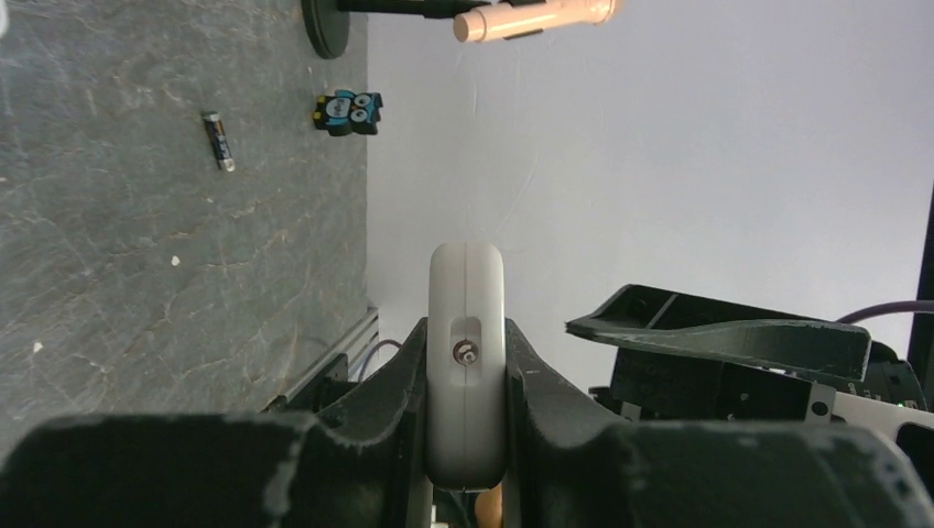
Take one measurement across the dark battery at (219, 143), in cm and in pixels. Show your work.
Real span ≈ 4.1 cm
Endpoints: (209, 113), (228, 170)
Span in the image = sqrt((228 - 209)^2 + (170 - 113)^2) = 60 px
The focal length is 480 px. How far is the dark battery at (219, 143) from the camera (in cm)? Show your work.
Distance = focal length * real span / span in the image = 480 * 4.1 / 60 = 32.8 cm
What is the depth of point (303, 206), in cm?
49.9
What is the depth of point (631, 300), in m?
0.233
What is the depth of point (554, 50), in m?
0.769
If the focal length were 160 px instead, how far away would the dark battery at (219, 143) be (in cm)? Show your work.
Distance = focal length * real span / span in the image = 160 * 4.1 / 60 = 10.9 cm
